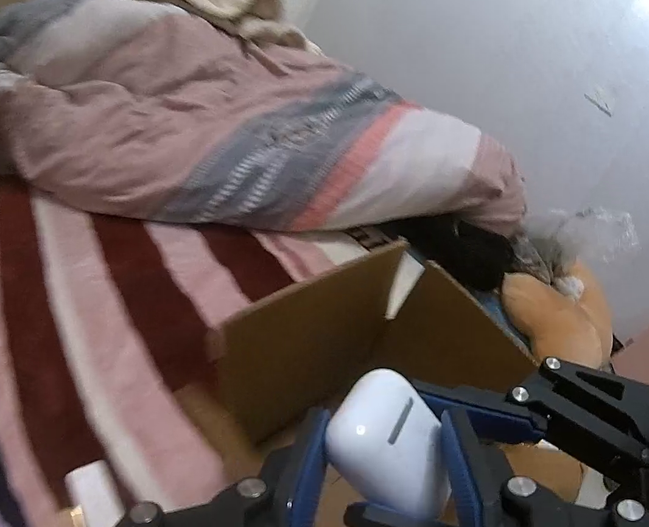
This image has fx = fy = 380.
the plush toy at <558, 322> or the open cardboard box at <301, 347> in front	the open cardboard box
camera depth of the white earbud case at <387, 444>	3.8 inches
the surface at <184, 362>/the surface at <256, 38> closer to camera	the surface at <184, 362>
additional distance the surface at <598, 226> beyond the surface at <204, 315>	2.7 inches
Euclidean distance the plush toy at <558, 322> to the white earbud case at <387, 444>	20.3 inches
range to the surface at <119, 183>	17.7 inches
sensor-to-surface at <154, 352> distance	13.1 inches
